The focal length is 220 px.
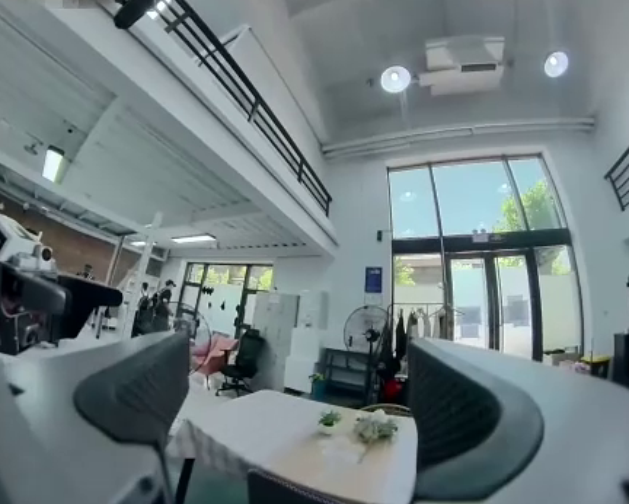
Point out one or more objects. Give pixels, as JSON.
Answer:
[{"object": "table", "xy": [268, 436]}]

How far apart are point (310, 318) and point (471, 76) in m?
5.189

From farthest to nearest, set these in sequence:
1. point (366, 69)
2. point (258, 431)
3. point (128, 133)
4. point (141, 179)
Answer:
point (366, 69) > point (141, 179) > point (128, 133) > point (258, 431)

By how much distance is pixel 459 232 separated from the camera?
3.755 metres

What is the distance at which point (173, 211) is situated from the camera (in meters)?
3.372

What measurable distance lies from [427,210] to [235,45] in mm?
4384

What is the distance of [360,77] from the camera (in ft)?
12.141

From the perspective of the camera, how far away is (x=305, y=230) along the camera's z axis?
120.95 inches

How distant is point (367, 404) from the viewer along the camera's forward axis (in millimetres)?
2794

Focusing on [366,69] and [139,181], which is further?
[366,69]

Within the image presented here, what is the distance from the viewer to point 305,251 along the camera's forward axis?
14.900 feet

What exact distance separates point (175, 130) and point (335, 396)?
156.49 inches

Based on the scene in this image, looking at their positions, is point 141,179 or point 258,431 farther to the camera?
point 141,179

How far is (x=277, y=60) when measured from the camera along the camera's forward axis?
2.946 metres

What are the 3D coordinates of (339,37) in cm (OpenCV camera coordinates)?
(56.0, -386.0, 290.2)

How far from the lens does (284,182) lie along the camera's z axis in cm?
241.4

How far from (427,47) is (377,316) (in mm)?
4616

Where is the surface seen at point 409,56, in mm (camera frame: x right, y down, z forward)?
(1922, -3662, 3087)
